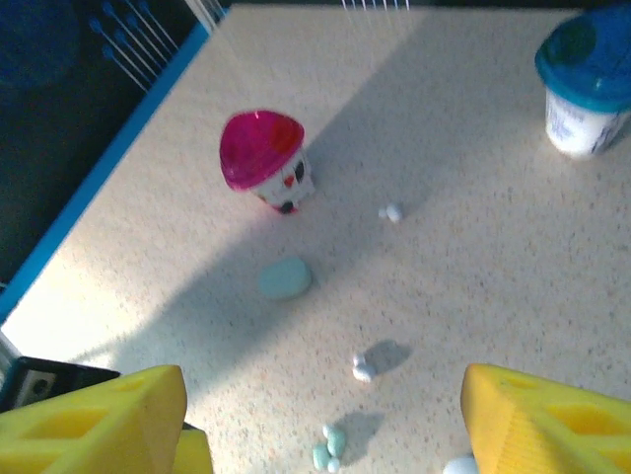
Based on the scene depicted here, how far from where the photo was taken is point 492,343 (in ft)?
1.120

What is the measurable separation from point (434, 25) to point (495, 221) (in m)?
0.315

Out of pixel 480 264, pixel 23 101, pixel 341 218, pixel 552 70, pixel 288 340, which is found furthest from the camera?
pixel 23 101

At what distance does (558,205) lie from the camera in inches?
14.52

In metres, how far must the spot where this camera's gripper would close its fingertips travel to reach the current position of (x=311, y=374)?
0.313

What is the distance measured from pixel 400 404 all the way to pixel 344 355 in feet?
0.230

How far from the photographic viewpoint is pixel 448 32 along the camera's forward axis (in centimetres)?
51.5

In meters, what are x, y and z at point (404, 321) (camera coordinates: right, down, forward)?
(0.086, 0.079, 0.378)

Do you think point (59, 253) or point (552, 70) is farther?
point (59, 253)

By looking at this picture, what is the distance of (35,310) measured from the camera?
58.7cm

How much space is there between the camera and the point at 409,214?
0.423 m

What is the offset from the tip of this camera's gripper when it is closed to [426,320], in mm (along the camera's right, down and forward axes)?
(104, 42, 278)

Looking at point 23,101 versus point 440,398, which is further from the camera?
point 23,101

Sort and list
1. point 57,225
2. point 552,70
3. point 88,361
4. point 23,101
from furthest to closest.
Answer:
point 57,225
point 23,101
point 88,361
point 552,70

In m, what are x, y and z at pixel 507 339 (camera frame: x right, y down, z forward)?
(0.168, 0.086, 0.338)

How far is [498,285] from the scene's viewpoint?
1.179ft

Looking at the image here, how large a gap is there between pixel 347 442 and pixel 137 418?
32.3 cm

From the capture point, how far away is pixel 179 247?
0.530m

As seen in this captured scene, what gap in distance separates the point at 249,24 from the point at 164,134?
0.260 meters

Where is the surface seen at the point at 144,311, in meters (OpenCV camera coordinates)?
(-0.227, 0.093, 0.506)

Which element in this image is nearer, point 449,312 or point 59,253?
point 449,312

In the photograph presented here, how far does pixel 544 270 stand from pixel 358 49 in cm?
40.2

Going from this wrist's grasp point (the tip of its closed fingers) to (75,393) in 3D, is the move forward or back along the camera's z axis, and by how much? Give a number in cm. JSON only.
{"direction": "back", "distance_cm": 1.7}

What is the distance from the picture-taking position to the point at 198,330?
1.514 feet

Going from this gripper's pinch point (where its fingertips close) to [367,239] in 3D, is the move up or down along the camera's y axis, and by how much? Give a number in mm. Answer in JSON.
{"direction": "up", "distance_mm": 36}

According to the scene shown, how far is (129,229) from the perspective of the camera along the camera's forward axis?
1.921ft

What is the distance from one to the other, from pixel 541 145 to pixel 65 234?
2.356ft
